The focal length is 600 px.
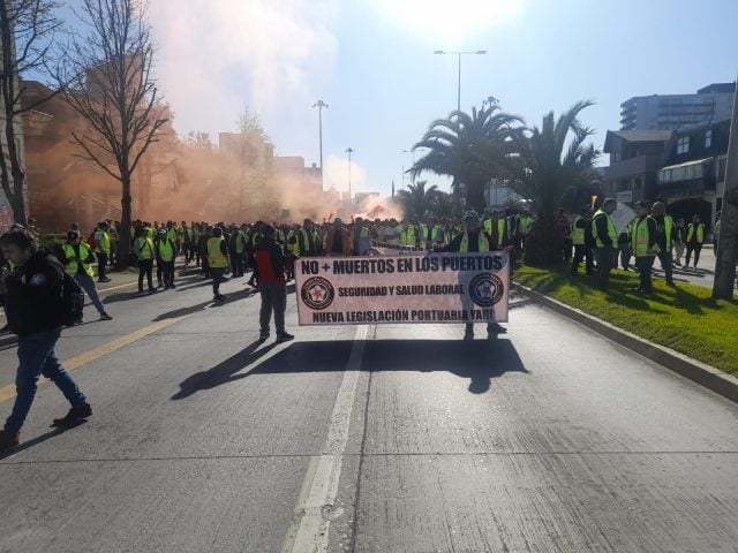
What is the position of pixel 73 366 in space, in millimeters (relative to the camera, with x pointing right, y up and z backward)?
(-3485, -1067, -7102)

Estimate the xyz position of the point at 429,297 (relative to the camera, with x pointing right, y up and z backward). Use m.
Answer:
(0.83, -0.29, -8.25)

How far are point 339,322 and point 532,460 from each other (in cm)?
470

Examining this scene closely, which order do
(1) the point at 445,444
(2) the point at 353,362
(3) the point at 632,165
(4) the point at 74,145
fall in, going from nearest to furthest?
(1) the point at 445,444
(2) the point at 353,362
(4) the point at 74,145
(3) the point at 632,165

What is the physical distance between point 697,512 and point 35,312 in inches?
178

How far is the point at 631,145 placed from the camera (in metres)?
51.1

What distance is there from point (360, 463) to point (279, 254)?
4994 millimetres

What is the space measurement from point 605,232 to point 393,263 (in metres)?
4.91

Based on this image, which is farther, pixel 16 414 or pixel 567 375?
pixel 567 375

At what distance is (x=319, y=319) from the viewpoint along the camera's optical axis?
847 centimetres

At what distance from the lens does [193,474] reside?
3.87 meters

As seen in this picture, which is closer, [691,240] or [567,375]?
[567,375]

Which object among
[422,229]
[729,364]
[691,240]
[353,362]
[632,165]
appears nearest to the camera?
[729,364]

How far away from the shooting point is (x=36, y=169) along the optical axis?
38375 mm

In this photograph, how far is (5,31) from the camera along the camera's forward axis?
648 inches

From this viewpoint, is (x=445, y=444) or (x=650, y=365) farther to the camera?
(x=650, y=365)

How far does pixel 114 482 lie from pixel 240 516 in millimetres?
1022

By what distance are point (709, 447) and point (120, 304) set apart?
12.0 meters

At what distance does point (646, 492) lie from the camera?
3.53 m

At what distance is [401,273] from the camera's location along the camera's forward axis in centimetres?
828

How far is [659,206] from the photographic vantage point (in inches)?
447

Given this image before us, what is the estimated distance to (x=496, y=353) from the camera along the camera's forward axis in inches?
290

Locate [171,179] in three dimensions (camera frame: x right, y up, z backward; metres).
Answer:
(-17.44, 8.59, -53.16)
